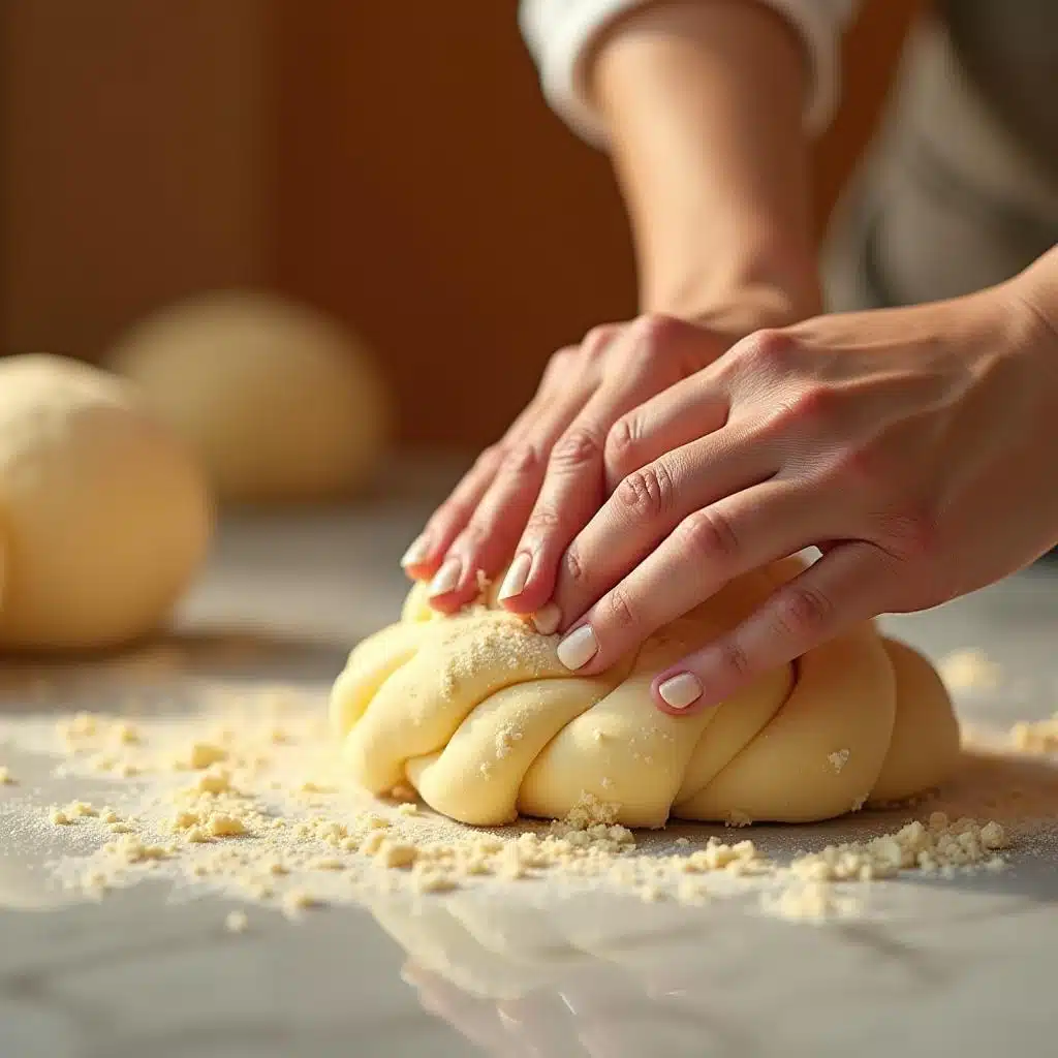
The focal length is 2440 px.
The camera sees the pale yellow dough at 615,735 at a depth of 874mm.
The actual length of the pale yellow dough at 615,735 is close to 230mm.
